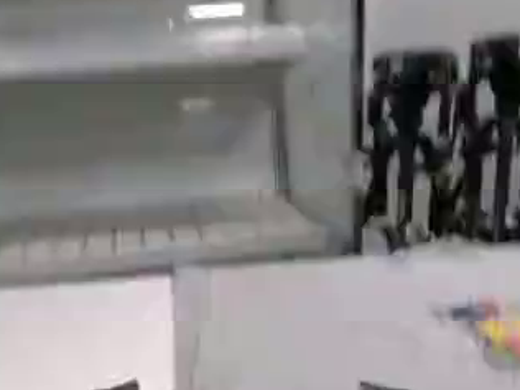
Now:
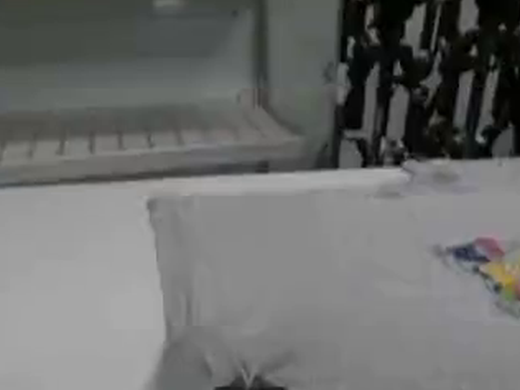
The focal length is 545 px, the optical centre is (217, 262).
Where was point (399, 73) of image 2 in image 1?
[420, 160]
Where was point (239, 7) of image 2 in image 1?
[259, 106]
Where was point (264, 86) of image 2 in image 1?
[285, 179]
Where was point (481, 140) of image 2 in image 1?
[511, 222]
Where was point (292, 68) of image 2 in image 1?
[311, 159]
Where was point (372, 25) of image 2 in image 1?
[389, 116]
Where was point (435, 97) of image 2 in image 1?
[459, 182]
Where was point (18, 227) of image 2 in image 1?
[28, 327]
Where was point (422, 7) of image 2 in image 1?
[437, 95]
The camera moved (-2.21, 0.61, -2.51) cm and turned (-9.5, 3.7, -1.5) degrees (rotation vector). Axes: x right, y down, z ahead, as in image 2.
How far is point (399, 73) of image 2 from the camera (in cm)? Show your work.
Match in image 1: (420, 160)
Lens distortion: small
Without the rotation = (420, 160) rotated by (9.5, -3.7, 1.5) degrees = (393, 71)
Shift in x = 393 - 399 = -6 px, too small to triangulate
Depth by eye: about 117.6 cm
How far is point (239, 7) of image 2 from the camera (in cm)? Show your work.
Match in image 1: (259, 106)
Lens distortion: small
Without the rotation = (259, 106) rotated by (9.5, -3.7, 1.5) degrees = (231, 4)
Shift in x = 231 - 239 = -8 px, too small to triangulate
Depth by eye: about 131.8 cm
